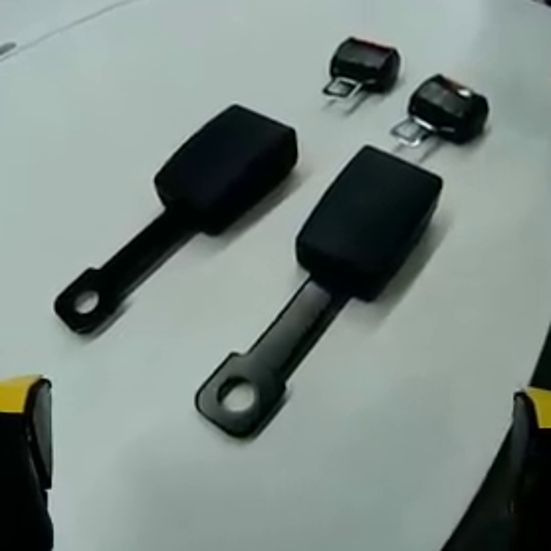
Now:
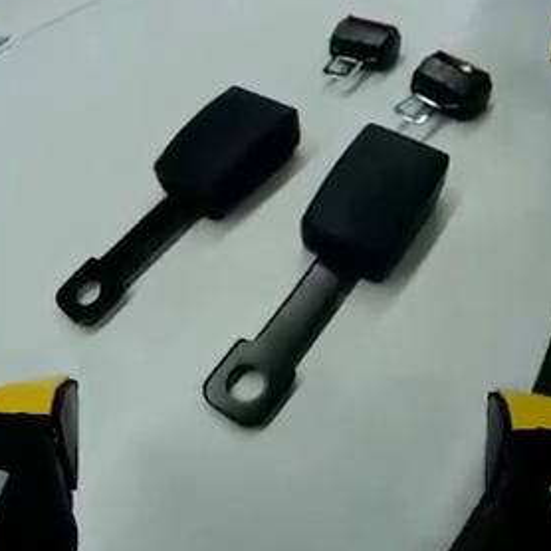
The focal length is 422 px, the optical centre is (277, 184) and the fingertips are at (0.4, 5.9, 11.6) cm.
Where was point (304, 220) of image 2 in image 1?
[298, 239]
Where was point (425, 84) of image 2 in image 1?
[422, 107]
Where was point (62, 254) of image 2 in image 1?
[61, 263]
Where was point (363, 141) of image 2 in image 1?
[359, 163]
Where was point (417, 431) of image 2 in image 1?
[405, 444]
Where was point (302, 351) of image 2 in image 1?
[292, 365]
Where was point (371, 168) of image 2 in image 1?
[365, 190]
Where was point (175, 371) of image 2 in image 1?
[168, 382]
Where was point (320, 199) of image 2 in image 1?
[314, 218]
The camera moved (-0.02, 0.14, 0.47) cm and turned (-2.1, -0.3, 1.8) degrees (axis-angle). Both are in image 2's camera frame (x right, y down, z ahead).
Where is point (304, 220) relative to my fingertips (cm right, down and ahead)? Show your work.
Match in image 1: (298, 239)
Lens distortion: small
Corrected for the turn = (298, 239) rotated by (2.1, 0.3, -1.8) degrees = (302, 223)
Shift in y = 223 - 220 = 3 px, too small to triangulate
Depth ≈ 18.8 cm
Right of the camera = (x - centre x) * depth / focal length = (304 - 277) * 18.8 / 422 = 1.2 cm
Down from the camera = (y - centre y) * depth / focal length = (220 - 184) * 18.8 / 422 = 1.6 cm
From the fingertips = (right, down, depth) - fingertips = (1.2, 1.6, 18.8) - (0.4, 5.9, 11.6) = (0.8, -4.3, 7.2) cm
Between the fingers? no
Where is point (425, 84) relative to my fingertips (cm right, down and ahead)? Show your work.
Match in image 1: (422, 107)
Lens distortion: too large to triangulate
Depth ≈ 27.4 cm
Right of the camera ≈ 10.2 cm
Down from the camera ≈ -7.0 cm
From the fingertips = (right, down, depth) - fingertips = (10.2, -7.0, 27.4) - (0.4, 5.9, 11.6) = (9.8, -12.9, 15.8) cm
Between the fingers? no
